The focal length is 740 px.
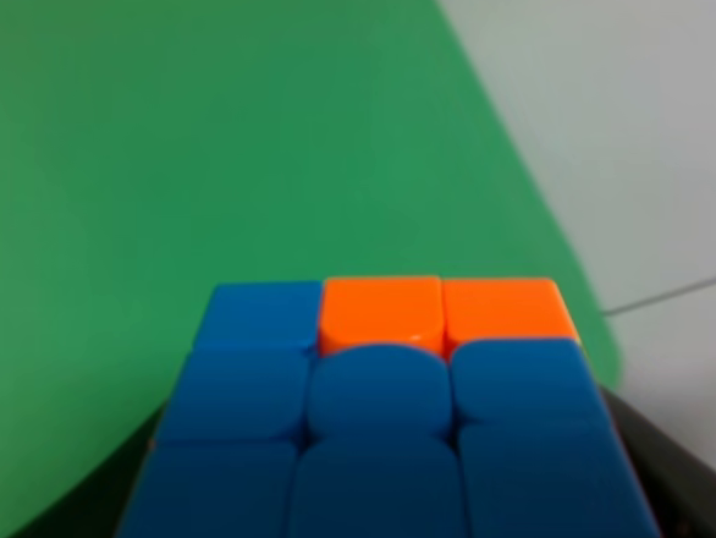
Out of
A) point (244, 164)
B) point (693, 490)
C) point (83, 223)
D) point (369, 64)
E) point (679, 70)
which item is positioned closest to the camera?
point (693, 490)

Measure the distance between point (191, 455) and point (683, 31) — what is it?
0.566 meters

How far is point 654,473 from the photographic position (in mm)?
77

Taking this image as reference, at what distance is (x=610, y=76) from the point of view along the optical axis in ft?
1.893

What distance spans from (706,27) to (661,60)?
0.120 ft

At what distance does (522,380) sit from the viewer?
0.291 feet

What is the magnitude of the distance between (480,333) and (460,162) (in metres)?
0.474

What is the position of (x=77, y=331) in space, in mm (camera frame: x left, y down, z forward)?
(105, 24, 280)

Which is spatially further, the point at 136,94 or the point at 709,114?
the point at 709,114

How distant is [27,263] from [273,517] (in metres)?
0.230

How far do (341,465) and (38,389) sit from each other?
216mm

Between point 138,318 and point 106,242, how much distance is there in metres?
0.033

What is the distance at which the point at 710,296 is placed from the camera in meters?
0.642

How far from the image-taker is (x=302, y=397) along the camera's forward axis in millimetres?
88

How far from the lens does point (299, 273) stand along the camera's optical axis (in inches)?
15.13

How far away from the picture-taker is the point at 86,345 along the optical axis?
281 mm

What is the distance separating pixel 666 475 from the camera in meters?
0.076

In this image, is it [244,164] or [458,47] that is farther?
[458,47]

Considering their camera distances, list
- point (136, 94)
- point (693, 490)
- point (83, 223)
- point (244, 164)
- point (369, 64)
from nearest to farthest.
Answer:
point (693, 490) < point (83, 223) < point (136, 94) < point (244, 164) < point (369, 64)

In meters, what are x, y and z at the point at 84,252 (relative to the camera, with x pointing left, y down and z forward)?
(0.107, -0.006, 0.291)

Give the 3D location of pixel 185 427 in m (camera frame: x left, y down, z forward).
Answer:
(0.019, 0.018, 0.083)

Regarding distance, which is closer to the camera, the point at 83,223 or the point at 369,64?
the point at 83,223

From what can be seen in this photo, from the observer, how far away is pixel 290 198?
396 mm
